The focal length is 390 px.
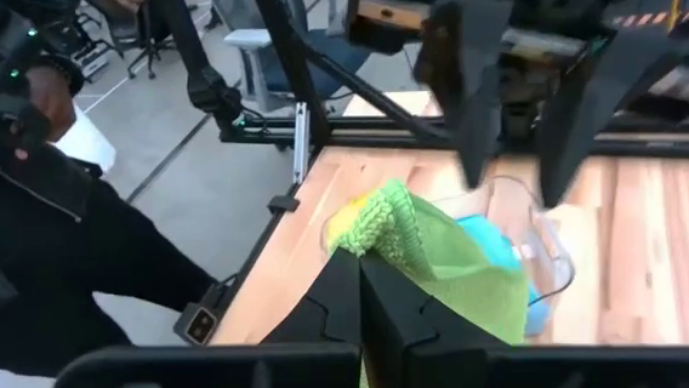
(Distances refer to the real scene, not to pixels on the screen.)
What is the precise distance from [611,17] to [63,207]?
78.5 centimetres

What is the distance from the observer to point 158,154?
2649mm

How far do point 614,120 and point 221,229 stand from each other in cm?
170.0

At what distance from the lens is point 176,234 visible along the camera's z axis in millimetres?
2012

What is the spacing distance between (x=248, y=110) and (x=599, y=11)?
815mm

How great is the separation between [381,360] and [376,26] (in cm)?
18.0

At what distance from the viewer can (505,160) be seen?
0.651 meters

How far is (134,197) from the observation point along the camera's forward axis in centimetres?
237.6

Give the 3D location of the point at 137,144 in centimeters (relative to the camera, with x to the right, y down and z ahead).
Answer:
(-154.2, -36.6, 283.7)

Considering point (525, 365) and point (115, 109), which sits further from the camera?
point (115, 109)

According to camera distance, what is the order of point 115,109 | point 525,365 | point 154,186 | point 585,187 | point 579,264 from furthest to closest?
point 115,109 > point 154,186 > point 585,187 > point 579,264 > point 525,365

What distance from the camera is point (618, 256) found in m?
0.495

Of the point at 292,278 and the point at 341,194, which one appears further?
the point at 341,194

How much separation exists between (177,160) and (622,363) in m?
2.754

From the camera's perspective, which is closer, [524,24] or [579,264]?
[524,24]

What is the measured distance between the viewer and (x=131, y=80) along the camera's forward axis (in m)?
3.829

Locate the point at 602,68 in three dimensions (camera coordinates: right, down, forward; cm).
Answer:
(11.0, -5.4, 17.3)

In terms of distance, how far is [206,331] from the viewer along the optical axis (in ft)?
1.806

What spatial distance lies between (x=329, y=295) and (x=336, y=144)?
2.419 ft

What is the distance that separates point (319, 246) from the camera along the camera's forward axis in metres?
0.630

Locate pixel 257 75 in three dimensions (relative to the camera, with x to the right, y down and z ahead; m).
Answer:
(-0.368, -0.499, 1.640)

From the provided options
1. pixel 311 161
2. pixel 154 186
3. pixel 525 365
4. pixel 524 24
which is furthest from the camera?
pixel 154 186

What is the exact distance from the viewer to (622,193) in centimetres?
55.4
